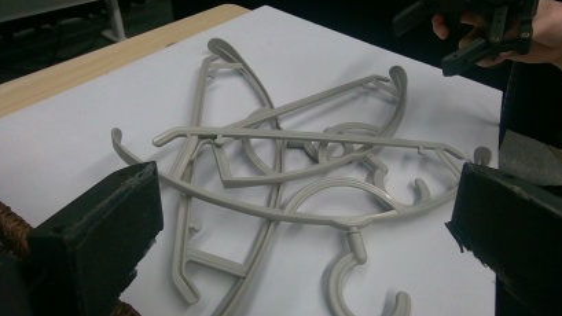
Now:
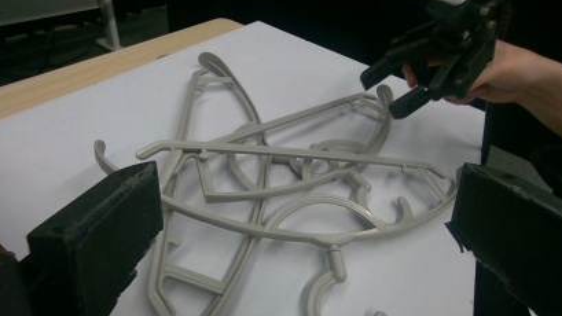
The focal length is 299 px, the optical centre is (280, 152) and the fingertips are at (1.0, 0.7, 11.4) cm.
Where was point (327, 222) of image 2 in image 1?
[345, 205]
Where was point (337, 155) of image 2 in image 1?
[352, 138]
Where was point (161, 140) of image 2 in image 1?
[177, 127]
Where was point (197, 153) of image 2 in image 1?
[212, 138]
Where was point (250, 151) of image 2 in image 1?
[265, 136]
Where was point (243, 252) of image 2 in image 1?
[263, 235]
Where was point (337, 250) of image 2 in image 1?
[356, 232]
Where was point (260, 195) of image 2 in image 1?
[277, 180]
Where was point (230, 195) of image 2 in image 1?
[247, 180]
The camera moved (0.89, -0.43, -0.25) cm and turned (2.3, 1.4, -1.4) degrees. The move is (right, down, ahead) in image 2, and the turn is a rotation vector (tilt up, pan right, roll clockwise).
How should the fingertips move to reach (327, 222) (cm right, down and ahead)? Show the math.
Same point in image 1: (345, 205)
Lens distortion: small
Corrected for the turn = (345, 205) rotated by (-2.3, -1.4, 1.4) degrees = (336, 219)
Disparity in x = 336 − 327 = 9 px, too small to triangulate
Depth by eye ≈ 30.5 cm
Right of the camera = (x − centre x) × depth ÷ focal length = (327 − 280) × 30.5 ÷ 299 = 4.8 cm
Down from the camera = (y − centre y) × depth ÷ focal length = (222 − 152) × 30.5 ÷ 299 = 7.1 cm
From the fingertips = (right, down, depth) − fingertips = (4.8, 7.1, 30.5) − (1.0, 0.7, 11.4) = (3.8, 6.4, 19.1) cm
Would the fingertips close on that exact spot? no
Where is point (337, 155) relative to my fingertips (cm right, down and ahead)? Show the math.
Same point in image 1: (352, 138)
Lens distortion: small
Corrected for the turn = (352, 138) rotated by (-2.3, -1.4, 1.4) degrees = (344, 152)
Disparity in x = 344 − 337 = 7 px, too small to triangulate
Depth by eye ≈ 36.0 cm
Right of the camera = (x − centre x) × depth ÷ focal length = (337 − 280) × 36.0 ÷ 299 = 6.9 cm
Down from the camera = (y − centre y) × depth ÷ focal length = (155 − 152) × 36.0 ÷ 299 = 0.4 cm
From the fingertips = (right, down, depth) − fingertips = (6.9, 0.4, 36.0) − (1.0, 0.7, 11.4) = (5.9, -0.3, 24.6) cm
Would the fingertips close on that exact spot? no
